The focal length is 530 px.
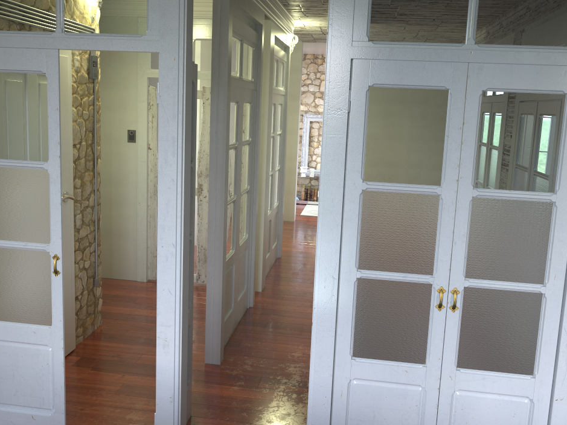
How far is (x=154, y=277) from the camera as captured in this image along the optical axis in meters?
5.89

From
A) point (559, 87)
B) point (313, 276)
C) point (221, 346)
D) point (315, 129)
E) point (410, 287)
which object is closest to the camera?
point (559, 87)

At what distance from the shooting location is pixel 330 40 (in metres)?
2.40

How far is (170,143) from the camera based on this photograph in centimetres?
260

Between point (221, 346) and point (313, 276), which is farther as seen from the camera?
point (313, 276)

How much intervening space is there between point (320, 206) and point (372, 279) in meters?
0.44

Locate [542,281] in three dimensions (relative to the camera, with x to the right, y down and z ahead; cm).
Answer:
(120, 32, 248)

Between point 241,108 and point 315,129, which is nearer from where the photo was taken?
point 241,108

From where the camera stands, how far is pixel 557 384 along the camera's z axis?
2536 mm

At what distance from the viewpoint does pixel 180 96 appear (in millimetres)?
2559

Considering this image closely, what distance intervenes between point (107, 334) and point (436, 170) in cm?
325

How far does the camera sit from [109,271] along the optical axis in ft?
19.4

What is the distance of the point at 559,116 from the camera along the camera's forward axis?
233cm

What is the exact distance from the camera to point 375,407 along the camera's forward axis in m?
2.72

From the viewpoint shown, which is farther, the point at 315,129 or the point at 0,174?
the point at 315,129

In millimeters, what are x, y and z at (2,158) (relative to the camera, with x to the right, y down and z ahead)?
(-1450, -280, 2774)

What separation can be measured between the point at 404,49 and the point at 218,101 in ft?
5.60

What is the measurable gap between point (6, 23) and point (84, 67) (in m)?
1.45

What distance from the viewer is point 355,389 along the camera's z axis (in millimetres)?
2717

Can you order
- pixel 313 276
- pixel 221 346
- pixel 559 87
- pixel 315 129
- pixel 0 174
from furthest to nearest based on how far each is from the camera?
pixel 315 129
pixel 313 276
pixel 221 346
pixel 0 174
pixel 559 87

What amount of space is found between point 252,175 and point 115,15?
8.42ft

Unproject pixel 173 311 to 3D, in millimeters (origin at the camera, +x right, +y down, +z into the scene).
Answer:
(-558, 500, 2761)

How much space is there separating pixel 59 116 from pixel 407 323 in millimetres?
2001
